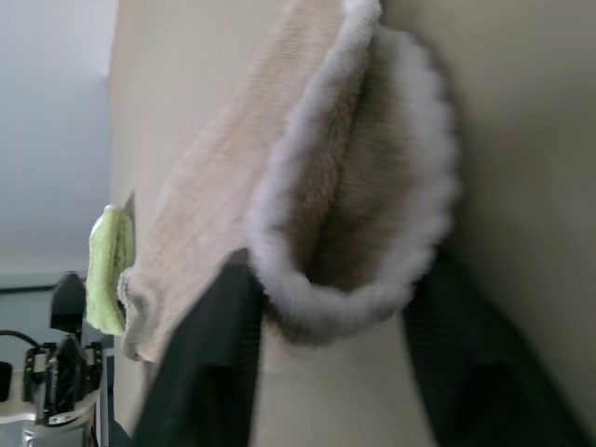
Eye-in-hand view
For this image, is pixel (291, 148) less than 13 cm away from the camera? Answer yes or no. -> Yes.
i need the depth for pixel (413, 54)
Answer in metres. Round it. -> 0.08 m.
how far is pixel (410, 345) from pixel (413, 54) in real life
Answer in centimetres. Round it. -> 6 cm.
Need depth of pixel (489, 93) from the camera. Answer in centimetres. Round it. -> 8 cm.
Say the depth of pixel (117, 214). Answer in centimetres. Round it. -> 47 cm.
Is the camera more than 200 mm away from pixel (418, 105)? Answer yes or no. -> No.
